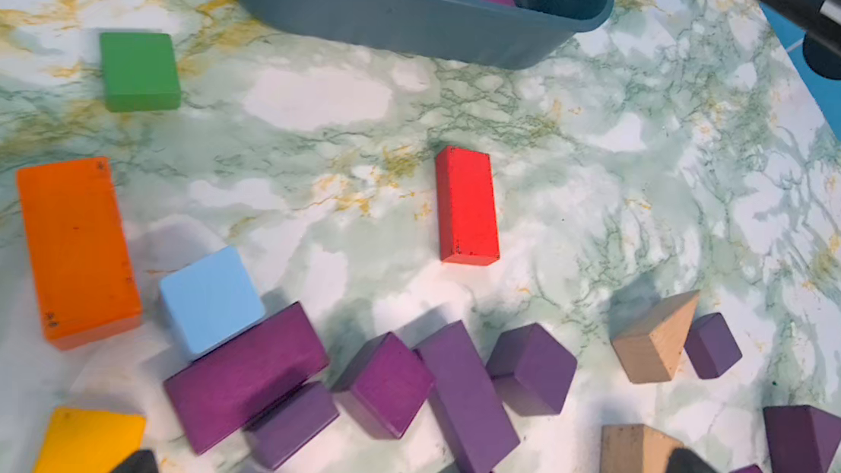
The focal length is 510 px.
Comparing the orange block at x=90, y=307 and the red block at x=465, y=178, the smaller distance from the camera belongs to the orange block.
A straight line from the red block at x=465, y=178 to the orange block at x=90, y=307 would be seven inches long.
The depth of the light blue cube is eight inches.
